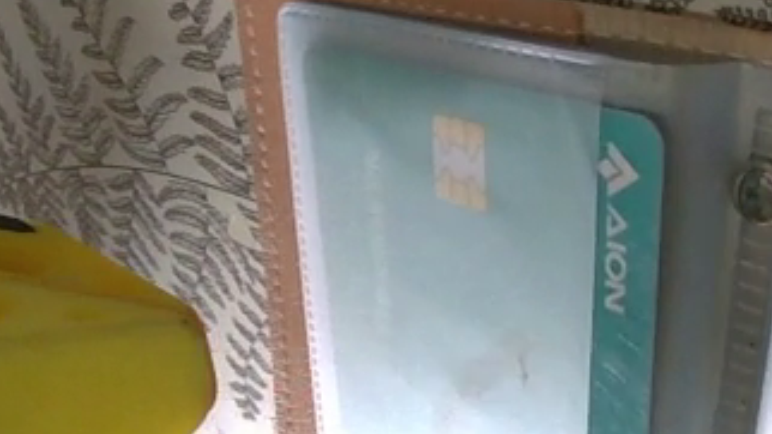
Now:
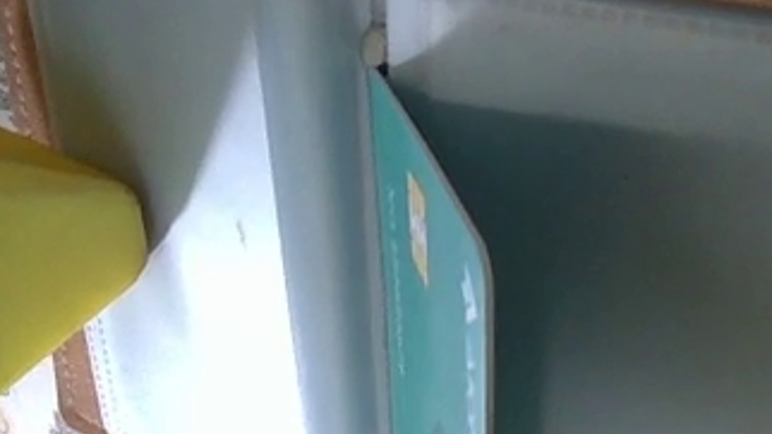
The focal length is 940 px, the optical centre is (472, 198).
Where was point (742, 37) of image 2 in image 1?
out of view
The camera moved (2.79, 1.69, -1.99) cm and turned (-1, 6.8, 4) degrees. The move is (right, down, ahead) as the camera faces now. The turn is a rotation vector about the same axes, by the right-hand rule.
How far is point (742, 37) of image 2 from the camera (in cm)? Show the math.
Same point in image 1: out of view, so can't triangulate
Estimated depth ≈ 9.3 cm
